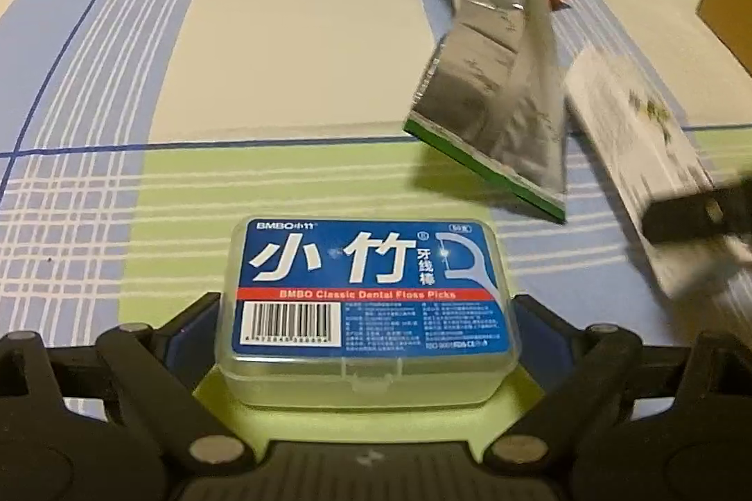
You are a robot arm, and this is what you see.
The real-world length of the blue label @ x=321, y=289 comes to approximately 2.8 inches.
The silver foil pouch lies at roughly 8.1 inches from the camera.
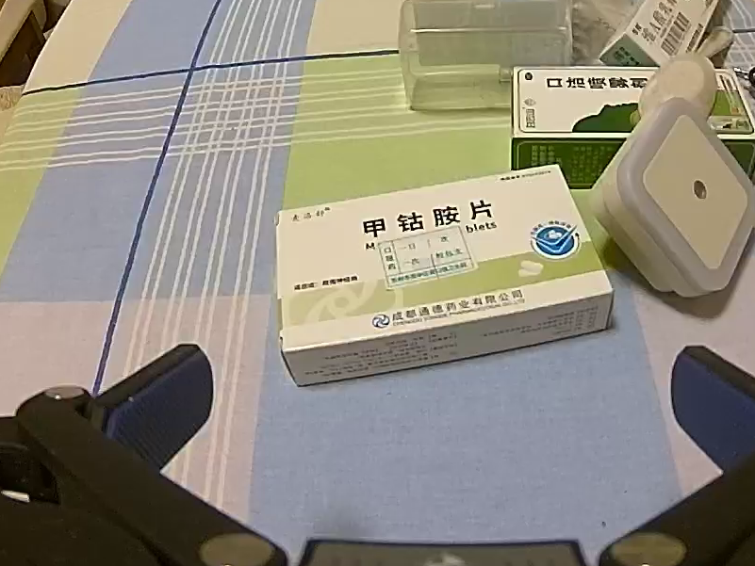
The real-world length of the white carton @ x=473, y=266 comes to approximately 4.8 inches.
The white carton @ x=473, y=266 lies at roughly 10.3 inches from the camera.
